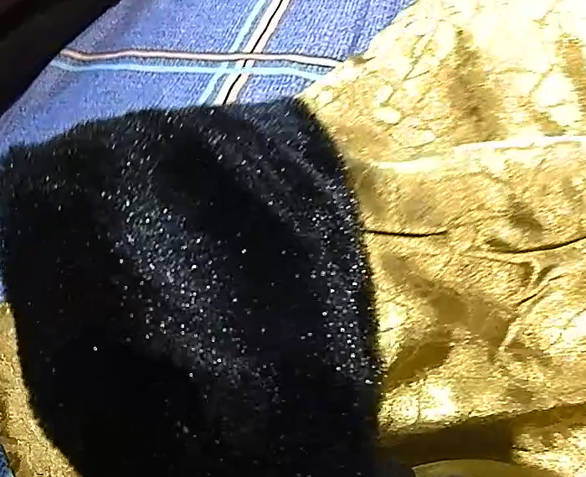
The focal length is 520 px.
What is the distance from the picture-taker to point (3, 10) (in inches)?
12.43

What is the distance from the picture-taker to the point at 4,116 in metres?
0.34

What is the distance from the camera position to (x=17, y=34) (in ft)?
1.11

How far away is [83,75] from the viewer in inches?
13.81
